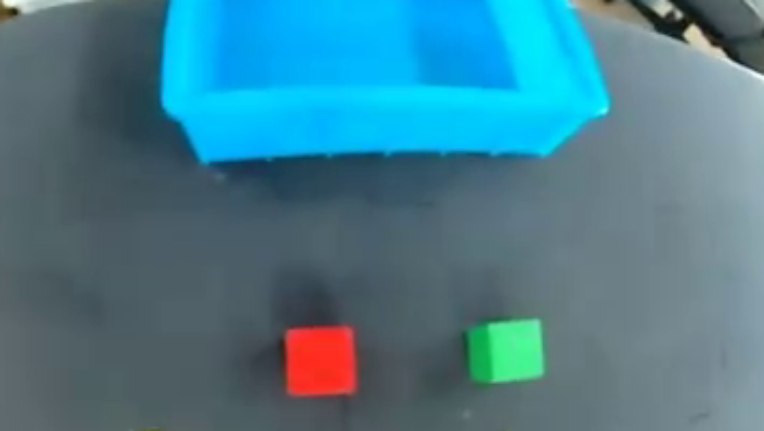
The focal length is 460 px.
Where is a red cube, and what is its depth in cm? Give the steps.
Position in the image: (319, 363)
Edge pixels: (285, 362), (356, 362)
Apparent size = 356 - 285 = 71 px
Actual size ~ 3.3 cm
Depth = focal length * actual size / apparent size = 460 * 3.3 / 71 = 21.4 cm
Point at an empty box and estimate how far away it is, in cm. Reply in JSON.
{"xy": [375, 29], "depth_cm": 27.7}
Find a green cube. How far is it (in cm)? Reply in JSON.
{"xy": [504, 350], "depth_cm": 21.6}
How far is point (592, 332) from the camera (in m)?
0.251
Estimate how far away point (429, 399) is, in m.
0.236
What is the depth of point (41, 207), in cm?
24.1
